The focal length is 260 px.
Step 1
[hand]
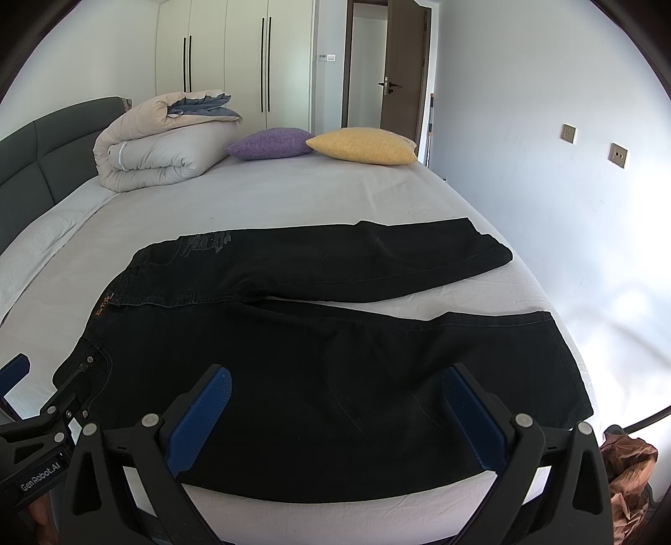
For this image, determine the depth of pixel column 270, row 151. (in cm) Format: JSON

{"answer_cm": 100.9}

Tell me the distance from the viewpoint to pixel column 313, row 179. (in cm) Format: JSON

{"answer_cm": 77.4}

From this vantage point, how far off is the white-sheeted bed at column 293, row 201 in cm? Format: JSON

{"answer_cm": 63.6}

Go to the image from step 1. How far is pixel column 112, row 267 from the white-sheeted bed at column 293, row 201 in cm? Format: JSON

{"answer_cm": 48.4}

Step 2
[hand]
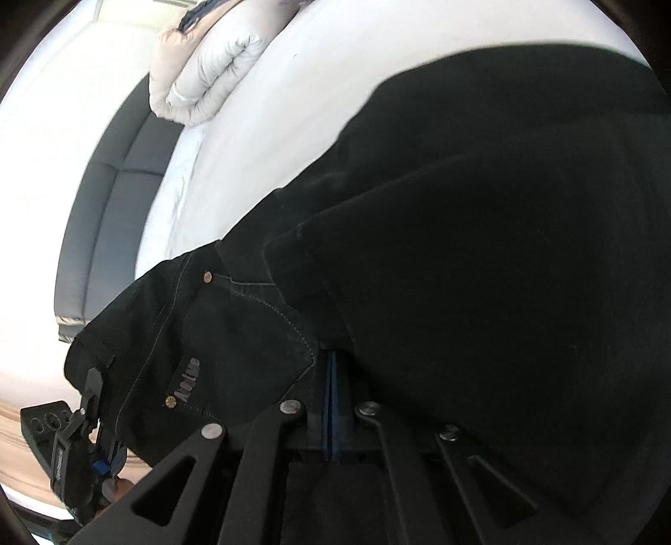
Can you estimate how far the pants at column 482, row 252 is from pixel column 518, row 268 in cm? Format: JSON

{"answer_cm": 1.4}

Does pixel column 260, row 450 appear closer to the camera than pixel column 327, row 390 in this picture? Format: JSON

{"answer": true}

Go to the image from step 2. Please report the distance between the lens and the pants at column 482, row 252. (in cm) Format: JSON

{"answer_cm": 7.8}

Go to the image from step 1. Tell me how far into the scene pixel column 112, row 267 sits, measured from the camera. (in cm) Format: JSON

{"answer_cm": 43.5}

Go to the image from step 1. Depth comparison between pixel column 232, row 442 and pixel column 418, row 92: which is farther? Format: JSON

{"answer": "pixel column 418, row 92"}

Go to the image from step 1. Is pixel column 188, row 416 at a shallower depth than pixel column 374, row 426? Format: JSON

{"answer": true}

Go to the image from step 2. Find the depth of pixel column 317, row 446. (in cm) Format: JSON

{"answer_cm": 6.8}

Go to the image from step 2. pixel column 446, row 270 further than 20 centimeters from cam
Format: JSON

{"answer": false}

